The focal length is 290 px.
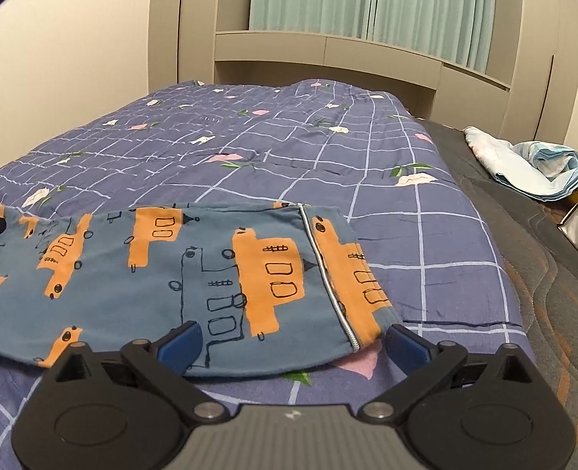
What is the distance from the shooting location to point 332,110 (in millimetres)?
677

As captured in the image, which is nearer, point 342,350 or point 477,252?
point 342,350

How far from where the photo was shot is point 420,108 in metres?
1.532

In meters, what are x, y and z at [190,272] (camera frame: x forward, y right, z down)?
(0.184, -0.066, 0.024)

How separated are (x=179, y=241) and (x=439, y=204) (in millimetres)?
242

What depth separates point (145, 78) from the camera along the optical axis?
167.5 cm

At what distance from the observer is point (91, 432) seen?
36 mm

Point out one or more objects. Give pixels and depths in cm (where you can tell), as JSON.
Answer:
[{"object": "purple checked quilt", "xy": [426, 235], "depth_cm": 22.8}, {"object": "pale crumpled cloth", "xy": [524, 166], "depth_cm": 62.2}, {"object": "pants", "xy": [198, 282], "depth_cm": 17.9}, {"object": "bare dark mattress", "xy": [554, 267]}]

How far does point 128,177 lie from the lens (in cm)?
34.1

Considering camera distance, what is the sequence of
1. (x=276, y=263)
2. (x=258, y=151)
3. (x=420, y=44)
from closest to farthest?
1. (x=276, y=263)
2. (x=258, y=151)
3. (x=420, y=44)

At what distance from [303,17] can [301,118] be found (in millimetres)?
1746

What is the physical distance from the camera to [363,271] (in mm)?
187

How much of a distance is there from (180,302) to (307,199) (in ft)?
0.536

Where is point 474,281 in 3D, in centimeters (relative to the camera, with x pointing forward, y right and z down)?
(18.3, 14.0, 3.2)

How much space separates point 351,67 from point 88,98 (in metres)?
1.550

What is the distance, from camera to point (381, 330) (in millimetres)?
150

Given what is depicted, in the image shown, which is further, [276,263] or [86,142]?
[86,142]

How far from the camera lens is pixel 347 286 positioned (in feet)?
0.577
